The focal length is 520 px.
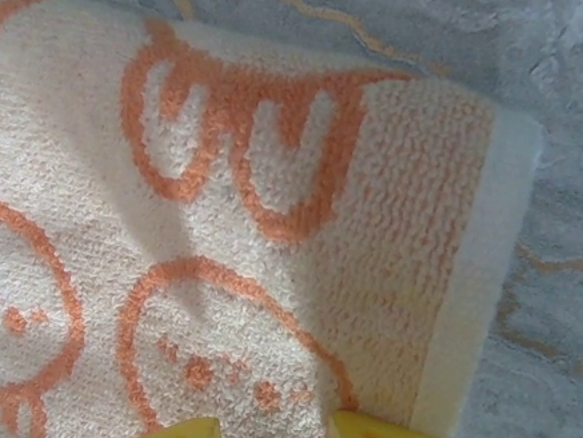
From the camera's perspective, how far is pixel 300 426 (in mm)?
97

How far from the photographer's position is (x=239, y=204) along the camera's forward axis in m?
0.093

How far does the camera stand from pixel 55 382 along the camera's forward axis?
0.108 meters

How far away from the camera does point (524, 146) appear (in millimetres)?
90

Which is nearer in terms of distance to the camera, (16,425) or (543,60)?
(543,60)

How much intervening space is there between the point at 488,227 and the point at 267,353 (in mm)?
45

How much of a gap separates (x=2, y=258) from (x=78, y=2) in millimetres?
55

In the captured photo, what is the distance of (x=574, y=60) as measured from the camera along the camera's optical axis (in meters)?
0.089

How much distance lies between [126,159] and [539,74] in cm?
7.5

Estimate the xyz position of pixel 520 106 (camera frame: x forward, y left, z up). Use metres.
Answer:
(0.092, -0.039, 0.019)

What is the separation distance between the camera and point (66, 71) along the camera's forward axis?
0.099 meters

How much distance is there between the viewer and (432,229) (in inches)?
3.47

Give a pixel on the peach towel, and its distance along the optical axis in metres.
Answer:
(107, 188), 0.100 metres

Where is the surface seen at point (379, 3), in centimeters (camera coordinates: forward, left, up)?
(9.5, -1.6, 3.8)

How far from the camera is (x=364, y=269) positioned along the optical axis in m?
0.091

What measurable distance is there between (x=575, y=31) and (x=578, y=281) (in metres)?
0.042
